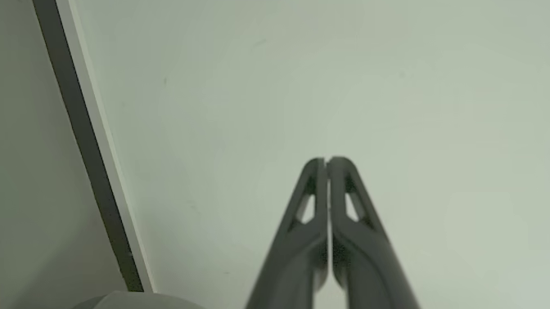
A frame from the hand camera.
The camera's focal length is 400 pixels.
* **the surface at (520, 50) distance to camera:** 60 cm.
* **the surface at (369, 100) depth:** 69 cm.
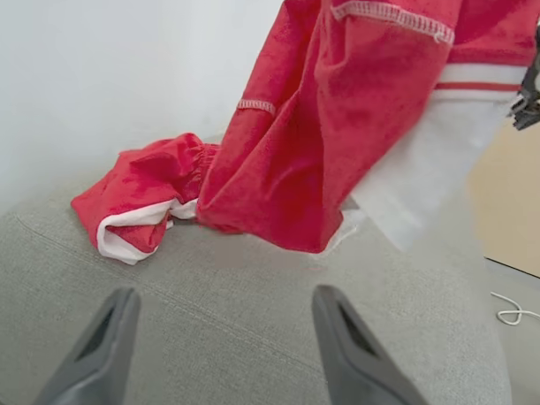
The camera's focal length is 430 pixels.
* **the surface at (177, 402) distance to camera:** 35 cm.
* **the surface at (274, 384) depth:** 33 cm.
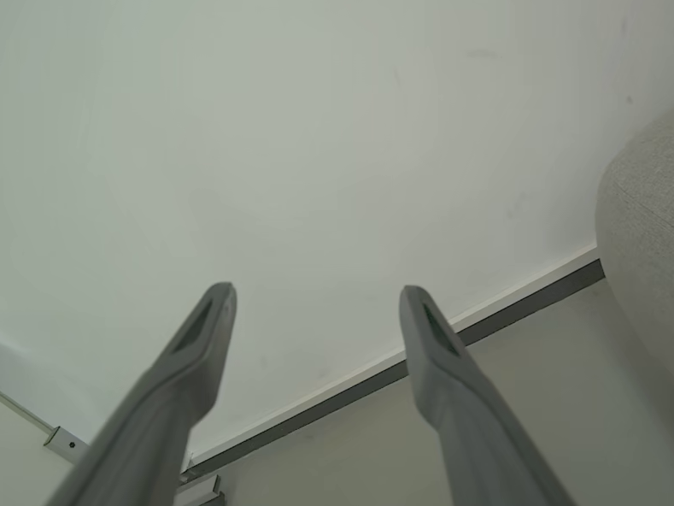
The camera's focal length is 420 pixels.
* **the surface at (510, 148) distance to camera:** 62 cm.
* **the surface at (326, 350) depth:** 83 cm.
